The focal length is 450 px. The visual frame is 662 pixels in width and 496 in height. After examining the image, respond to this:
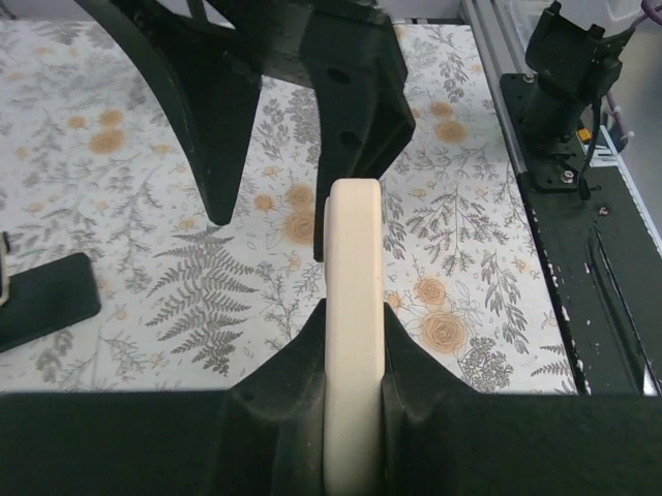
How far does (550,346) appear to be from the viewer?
15.08 inches

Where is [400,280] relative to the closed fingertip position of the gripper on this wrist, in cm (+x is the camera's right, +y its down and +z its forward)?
(5.8, 1.1, 27.6)

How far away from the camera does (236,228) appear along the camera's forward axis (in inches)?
18.20

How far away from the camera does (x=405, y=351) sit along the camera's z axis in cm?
9.7

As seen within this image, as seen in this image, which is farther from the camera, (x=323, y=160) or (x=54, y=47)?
(x=54, y=47)

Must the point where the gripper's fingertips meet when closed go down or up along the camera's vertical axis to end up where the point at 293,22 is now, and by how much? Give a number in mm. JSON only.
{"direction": "up", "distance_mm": 92}

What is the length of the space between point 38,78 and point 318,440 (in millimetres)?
693

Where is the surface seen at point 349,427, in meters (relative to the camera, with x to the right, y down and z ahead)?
(0.003, 0.033, 0.082)

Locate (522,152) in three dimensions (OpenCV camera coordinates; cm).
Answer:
(22.5, -11.2, 50.6)

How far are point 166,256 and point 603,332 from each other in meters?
0.42

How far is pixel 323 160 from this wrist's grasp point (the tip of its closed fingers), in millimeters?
61

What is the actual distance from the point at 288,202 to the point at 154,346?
19.2 cm

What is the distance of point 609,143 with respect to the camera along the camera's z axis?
0.52 meters

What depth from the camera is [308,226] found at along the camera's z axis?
0.46 m

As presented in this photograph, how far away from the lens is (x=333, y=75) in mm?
139

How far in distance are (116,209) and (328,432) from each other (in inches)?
18.21

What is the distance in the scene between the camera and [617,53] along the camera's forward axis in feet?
1.33

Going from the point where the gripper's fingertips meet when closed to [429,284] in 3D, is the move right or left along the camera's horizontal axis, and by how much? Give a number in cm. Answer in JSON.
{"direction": "right", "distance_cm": 8.6}

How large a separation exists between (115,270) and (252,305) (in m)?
0.14

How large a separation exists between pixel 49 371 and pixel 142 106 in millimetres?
332

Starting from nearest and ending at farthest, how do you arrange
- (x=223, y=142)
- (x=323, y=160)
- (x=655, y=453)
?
(x=655, y=453) < (x=323, y=160) < (x=223, y=142)

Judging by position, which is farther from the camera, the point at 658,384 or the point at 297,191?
the point at 297,191

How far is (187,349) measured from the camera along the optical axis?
39.4 centimetres

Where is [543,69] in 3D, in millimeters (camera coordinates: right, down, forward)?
(217, -182, 438)

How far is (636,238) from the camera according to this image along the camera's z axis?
438mm

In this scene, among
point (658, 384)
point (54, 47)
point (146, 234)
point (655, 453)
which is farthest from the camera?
point (54, 47)

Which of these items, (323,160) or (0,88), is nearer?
(323,160)
